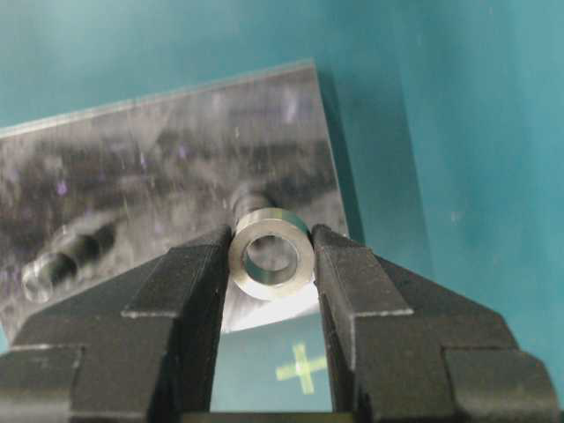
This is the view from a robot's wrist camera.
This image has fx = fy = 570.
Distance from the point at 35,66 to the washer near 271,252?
5.0 inches

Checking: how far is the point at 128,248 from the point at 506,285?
6.9 inches

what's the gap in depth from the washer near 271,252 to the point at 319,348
1.5 inches

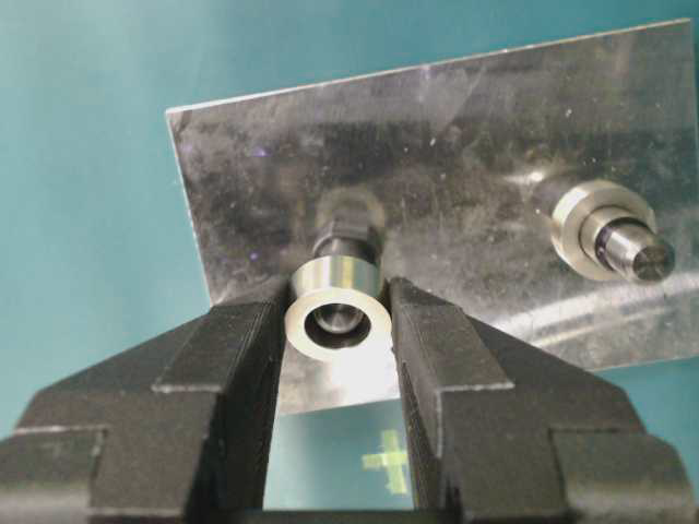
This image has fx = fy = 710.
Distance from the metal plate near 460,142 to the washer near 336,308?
2.7 inches

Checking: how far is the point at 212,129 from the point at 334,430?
4.6 inches

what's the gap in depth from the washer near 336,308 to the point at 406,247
1.8 inches

